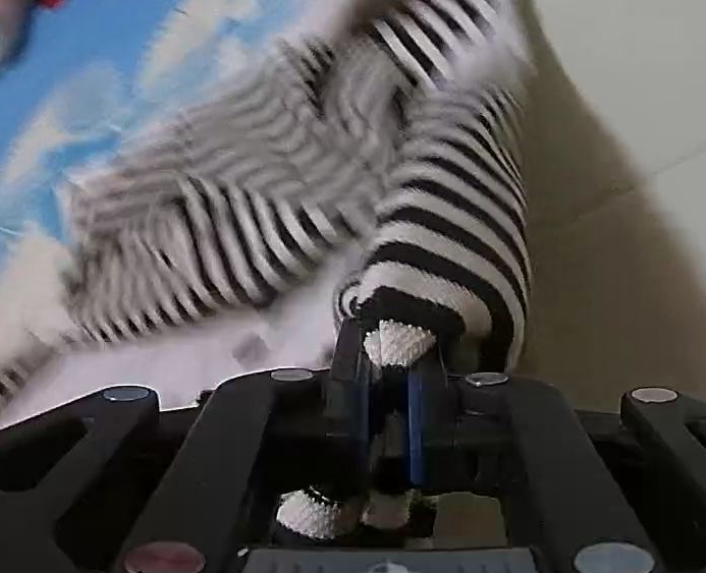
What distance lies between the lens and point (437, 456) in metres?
0.093

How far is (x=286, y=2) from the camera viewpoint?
668mm

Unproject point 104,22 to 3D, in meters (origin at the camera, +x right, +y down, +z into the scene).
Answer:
(-0.340, -0.344, 0.943)

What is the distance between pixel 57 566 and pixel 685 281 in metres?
0.327

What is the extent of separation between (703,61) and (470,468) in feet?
1.157

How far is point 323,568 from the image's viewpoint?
0.062m

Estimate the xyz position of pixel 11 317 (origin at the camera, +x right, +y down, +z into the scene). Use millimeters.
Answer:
(-360, 42, 751)

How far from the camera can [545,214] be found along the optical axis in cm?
39.8

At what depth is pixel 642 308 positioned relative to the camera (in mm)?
342

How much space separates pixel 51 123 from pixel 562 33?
2.293ft

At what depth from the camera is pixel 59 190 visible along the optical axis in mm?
803

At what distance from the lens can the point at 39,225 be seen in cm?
79.9

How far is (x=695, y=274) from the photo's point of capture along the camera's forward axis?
1.080 feet

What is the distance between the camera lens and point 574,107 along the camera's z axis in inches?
16.25

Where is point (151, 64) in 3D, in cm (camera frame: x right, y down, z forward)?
(-22.4, -23.7, 78.9)
